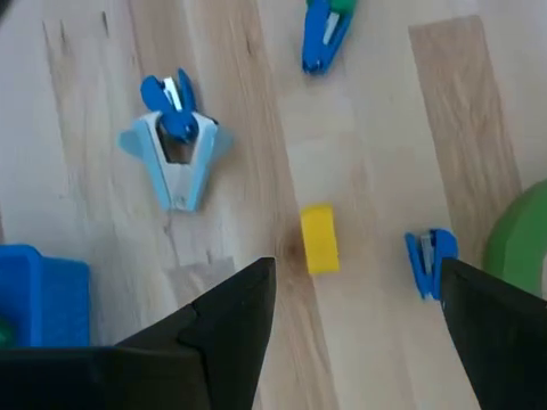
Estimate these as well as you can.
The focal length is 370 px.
To drag the pale blue staple remover away from the small blue stapler @ <430, 261>, should I pull it leftward in the picture? Answer: yes
If the small blue stapler @ <430, 261> were mistakenly moved to exactly where the yellow stapler @ <320, 239> is, would it shift to the left or right? Answer: left
Would a small pan to the right move the pale blue staple remover closer to the edge of the picture? Answer: yes
A vertical line starts at the photo's centre and slides sideways. To reach a side edge without ever crossing the blue basket @ <10, 296>, which way should it slide, left or right? Answer: right
